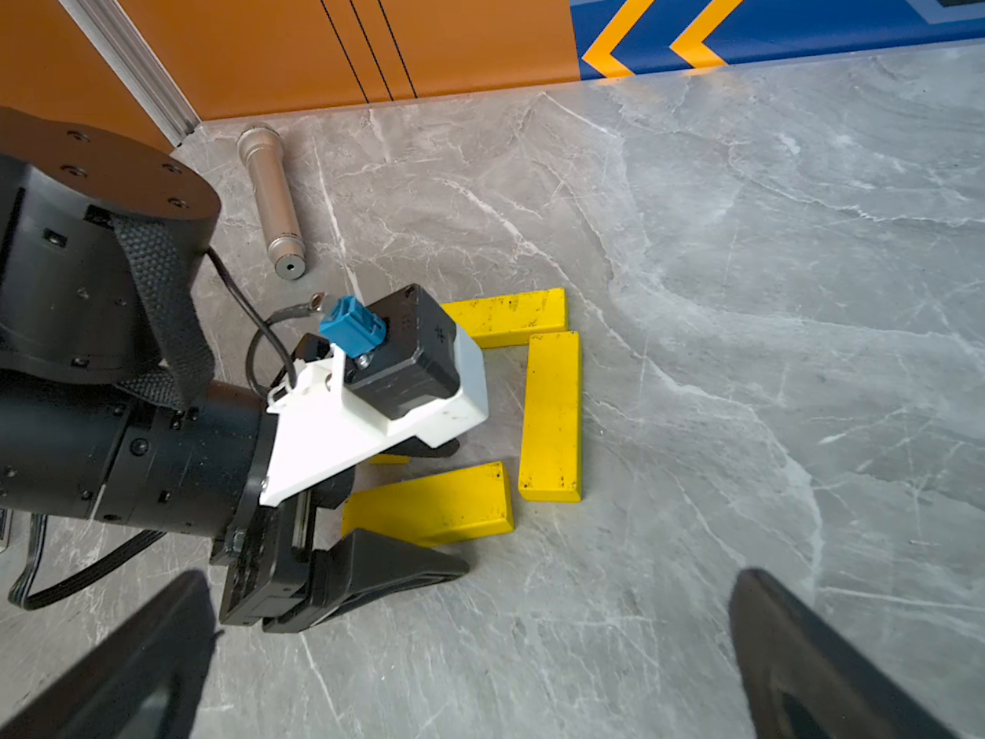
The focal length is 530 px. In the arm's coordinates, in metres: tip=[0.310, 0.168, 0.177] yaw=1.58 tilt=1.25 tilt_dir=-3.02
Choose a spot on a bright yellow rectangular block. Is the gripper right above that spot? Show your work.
Bright yellow rectangular block: at (505, 319)
Going straight down, the gripper lands at: (604, 732)
Error right in the picture: about -0.027 m
Error up in the picture: about 0.193 m
Picture right, in the arm's axes = (cos(yaw), sin(yaw)) = (cos(1.58), sin(1.58)) = (-0.009, 1.000)
Picture up, in the arm's axes = (-sin(yaw), cos(yaw)) = (-1.000, -0.009)
Move = error right * picture right + error up * picture up = -0.027 * (-0.009, 1.000) + 0.193 * (-1.000, -0.009) = (-0.193, -0.029) m
Goal = tip + move = (0.310, 0.168) + (-0.193, -0.029) = (0.117, 0.139) m
Length of the move = sqrt((-0.193)^2 + (-0.029)^2) = 0.195 m
Lined up (within 0.02 m)? 0.195 >= 0.02, so no
